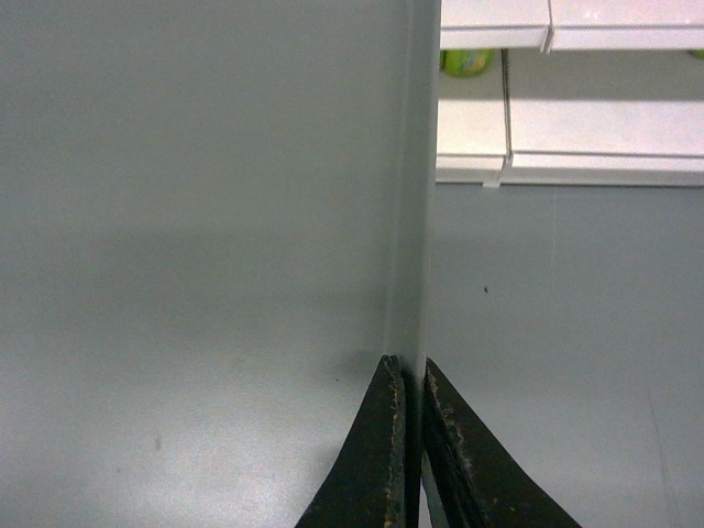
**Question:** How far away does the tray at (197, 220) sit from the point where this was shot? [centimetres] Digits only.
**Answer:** 12.3

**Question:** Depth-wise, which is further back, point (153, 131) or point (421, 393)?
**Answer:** point (153, 131)

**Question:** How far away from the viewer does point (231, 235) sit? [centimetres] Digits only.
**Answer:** 12.0

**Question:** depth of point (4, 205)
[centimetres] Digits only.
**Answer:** 13.4

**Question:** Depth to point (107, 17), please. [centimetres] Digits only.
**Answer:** 16.1

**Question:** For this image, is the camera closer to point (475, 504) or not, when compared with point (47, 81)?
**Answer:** yes

